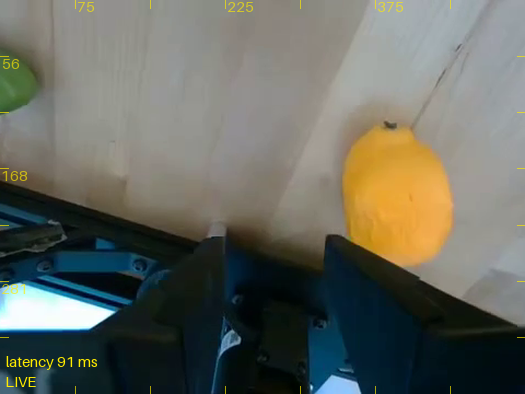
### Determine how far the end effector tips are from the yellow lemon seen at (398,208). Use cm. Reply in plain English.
Approximately 7.9 centimeters.

